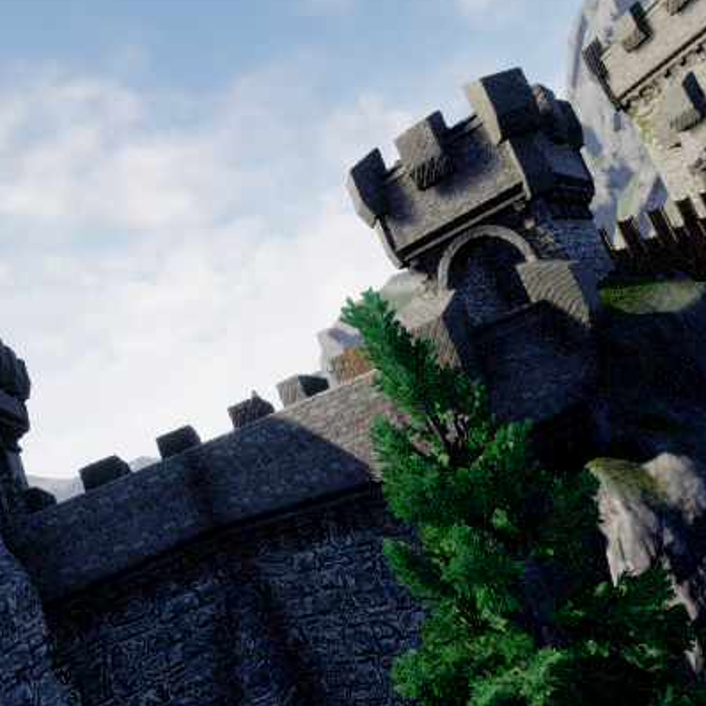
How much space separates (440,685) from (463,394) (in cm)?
384

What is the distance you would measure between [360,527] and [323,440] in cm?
265

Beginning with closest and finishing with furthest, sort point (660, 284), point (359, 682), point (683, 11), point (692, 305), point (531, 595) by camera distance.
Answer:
1. point (531, 595)
2. point (692, 305)
3. point (660, 284)
4. point (359, 682)
5. point (683, 11)

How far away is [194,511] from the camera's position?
1956 centimetres

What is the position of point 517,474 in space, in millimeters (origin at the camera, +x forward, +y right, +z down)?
(8136, 2364, 1664)

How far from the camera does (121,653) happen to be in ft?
64.4

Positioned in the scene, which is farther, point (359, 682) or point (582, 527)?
point (359, 682)

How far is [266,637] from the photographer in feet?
62.8

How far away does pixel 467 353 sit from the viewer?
12.6 m

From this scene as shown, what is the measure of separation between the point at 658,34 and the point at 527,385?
2474 centimetres

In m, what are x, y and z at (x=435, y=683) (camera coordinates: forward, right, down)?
(7.71, 1.10, 4.05)

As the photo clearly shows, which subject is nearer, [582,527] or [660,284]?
[582,527]

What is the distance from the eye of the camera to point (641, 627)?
7362mm

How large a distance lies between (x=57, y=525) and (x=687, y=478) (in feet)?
58.2

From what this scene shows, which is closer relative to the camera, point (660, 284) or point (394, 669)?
point (394, 669)

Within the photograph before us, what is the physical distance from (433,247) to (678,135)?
55.9 ft

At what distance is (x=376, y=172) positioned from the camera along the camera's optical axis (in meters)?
18.2

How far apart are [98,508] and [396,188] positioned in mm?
13650

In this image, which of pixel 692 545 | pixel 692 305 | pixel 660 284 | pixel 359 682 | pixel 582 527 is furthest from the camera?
pixel 359 682

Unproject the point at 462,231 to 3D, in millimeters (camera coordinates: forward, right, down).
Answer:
(16872, 3423, -3791)

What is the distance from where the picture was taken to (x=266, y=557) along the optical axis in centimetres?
1918

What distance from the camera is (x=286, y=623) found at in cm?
1915

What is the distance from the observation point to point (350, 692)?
17980 millimetres
